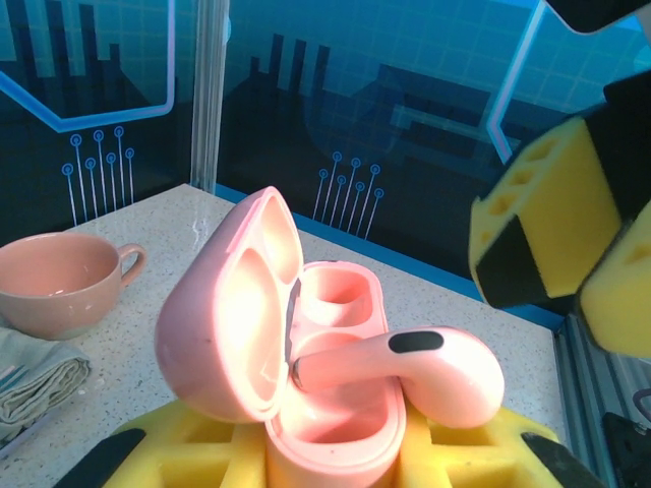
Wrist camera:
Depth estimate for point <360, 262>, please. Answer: 65.9 cm
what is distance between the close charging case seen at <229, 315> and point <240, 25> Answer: 74.4 cm
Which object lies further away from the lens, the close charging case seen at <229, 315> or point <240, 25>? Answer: point <240, 25>
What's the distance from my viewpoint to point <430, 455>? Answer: 6.1 cm
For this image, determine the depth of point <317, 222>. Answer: 77.5 cm
